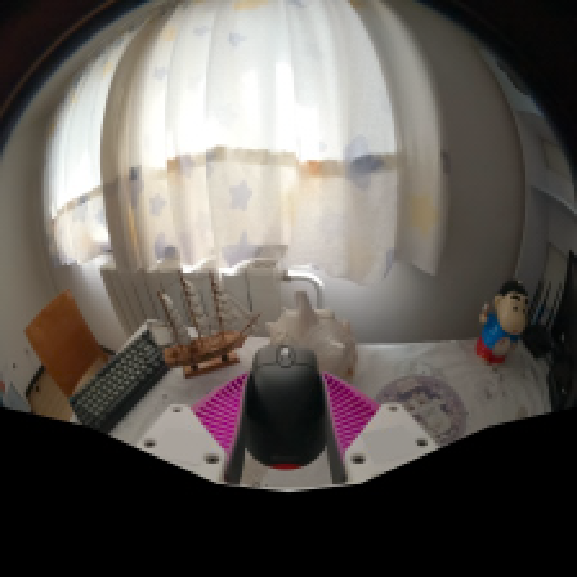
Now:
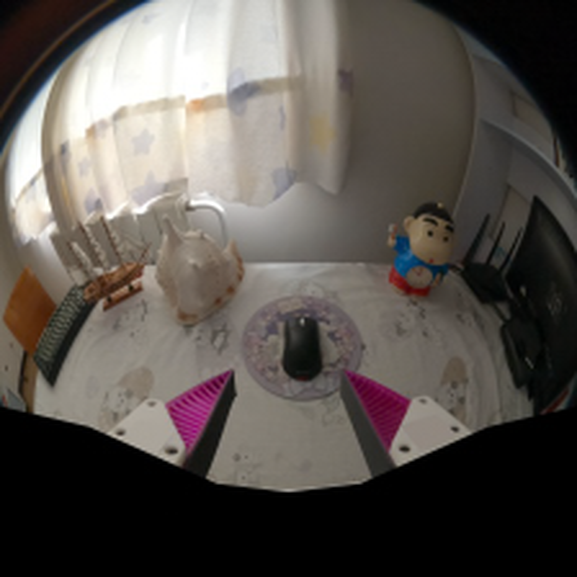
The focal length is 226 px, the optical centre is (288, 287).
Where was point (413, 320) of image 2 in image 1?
[496, 385]
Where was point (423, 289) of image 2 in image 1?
[501, 357]
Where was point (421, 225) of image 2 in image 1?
[508, 302]
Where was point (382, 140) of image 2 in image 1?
[467, 220]
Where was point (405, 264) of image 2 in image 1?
[492, 337]
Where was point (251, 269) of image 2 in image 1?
[363, 349]
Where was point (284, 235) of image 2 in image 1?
[376, 313]
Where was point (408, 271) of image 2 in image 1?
[494, 343]
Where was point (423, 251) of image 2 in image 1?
[509, 324]
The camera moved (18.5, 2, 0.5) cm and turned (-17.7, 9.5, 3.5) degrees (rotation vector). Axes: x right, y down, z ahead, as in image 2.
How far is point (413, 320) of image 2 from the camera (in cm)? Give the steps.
Match in image 1: (496, 385)
Lens distortion: too large to triangulate
Estimated depth ≈ 45.2 cm
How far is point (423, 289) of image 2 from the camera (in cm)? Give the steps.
Match in image 1: (501, 357)
Lens distortion: too large to triangulate
Estimated depth ≈ 48.0 cm
